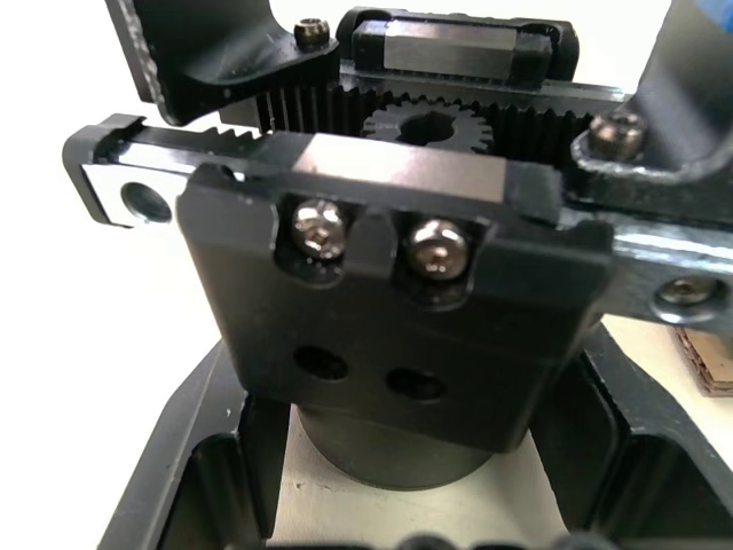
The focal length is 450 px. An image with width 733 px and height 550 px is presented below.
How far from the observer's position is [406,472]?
73 mm

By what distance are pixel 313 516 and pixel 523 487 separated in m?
0.04

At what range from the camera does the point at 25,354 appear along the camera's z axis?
0.10m

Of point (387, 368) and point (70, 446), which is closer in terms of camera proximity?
point (387, 368)

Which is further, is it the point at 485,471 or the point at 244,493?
the point at 485,471

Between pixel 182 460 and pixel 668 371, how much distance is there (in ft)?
0.34

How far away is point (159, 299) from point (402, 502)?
7.6 centimetres

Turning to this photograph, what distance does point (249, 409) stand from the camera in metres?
0.06

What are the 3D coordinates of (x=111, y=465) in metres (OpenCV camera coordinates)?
(-0.049, 0.038, 0.086)

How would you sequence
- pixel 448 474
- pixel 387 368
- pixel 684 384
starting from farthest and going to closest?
pixel 684 384, pixel 448 474, pixel 387 368

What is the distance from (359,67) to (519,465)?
7.9cm

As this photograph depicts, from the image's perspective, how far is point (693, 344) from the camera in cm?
10.4

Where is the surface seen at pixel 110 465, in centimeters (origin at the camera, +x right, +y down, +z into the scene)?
(-4.9, 3.8, 8.6)

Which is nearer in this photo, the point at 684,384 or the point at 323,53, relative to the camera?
the point at 323,53

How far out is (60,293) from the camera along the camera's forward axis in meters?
0.12

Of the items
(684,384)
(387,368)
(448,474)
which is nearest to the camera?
(387,368)

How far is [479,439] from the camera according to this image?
51mm

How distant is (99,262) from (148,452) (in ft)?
0.28

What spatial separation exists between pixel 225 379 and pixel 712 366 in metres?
0.10

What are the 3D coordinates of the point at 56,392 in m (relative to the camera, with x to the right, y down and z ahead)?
(-0.068, 0.026, 0.097)

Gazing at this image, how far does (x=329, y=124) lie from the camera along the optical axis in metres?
0.07

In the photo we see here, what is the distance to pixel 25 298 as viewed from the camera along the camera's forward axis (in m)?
0.12

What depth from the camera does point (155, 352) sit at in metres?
0.10
